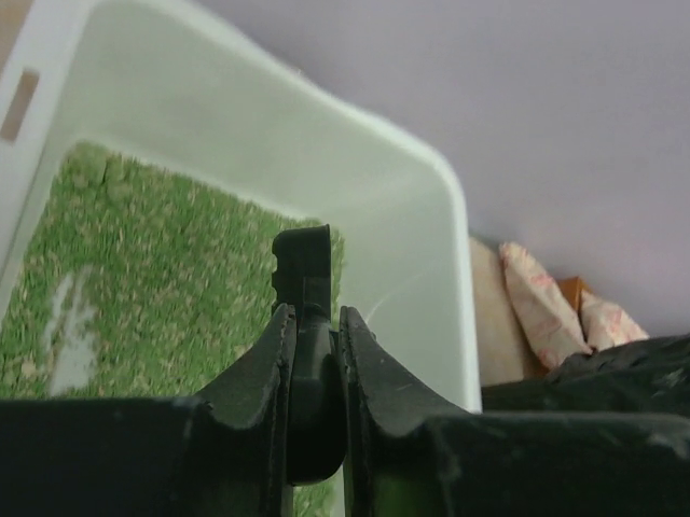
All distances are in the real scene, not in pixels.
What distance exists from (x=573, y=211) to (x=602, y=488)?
2.254 ft

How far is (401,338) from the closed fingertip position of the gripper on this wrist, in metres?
0.251

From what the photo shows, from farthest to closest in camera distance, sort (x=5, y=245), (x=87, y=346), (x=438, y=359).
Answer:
(x=438, y=359) → (x=87, y=346) → (x=5, y=245)

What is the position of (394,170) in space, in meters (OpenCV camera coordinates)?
(0.040, -0.073, 0.390)

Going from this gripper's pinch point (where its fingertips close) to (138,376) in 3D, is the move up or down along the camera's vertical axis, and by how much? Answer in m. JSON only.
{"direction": "down", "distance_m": 0.063}

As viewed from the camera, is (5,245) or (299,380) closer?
(299,380)

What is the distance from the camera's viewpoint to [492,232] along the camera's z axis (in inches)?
28.15

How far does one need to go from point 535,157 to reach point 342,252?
281 millimetres

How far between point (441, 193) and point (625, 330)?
0.538 m

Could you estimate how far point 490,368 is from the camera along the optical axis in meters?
0.600

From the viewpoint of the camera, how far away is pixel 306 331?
0.137 meters

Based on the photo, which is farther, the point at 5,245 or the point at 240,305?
the point at 240,305

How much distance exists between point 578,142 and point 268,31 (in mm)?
366

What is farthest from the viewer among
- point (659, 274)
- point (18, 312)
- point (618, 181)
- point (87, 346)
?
point (659, 274)

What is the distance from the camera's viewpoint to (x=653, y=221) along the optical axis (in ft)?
2.104

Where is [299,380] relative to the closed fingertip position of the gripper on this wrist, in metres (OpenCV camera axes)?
(-0.003, 0.009, -0.041)

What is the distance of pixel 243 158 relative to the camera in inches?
14.81

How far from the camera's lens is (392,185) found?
0.405m

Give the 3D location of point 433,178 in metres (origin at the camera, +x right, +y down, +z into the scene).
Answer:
(0.073, -0.066, 0.390)

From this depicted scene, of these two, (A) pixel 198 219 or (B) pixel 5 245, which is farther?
(A) pixel 198 219

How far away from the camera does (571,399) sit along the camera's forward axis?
316 mm

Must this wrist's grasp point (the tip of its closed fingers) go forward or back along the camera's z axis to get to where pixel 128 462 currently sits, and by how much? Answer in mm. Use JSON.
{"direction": "back", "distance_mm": 115}

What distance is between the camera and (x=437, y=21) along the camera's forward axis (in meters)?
0.439

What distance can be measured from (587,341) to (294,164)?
517 millimetres

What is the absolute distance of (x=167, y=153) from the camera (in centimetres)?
36.5

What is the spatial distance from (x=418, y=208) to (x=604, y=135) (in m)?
0.274

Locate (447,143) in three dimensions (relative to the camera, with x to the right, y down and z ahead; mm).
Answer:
(124, -140, 574)
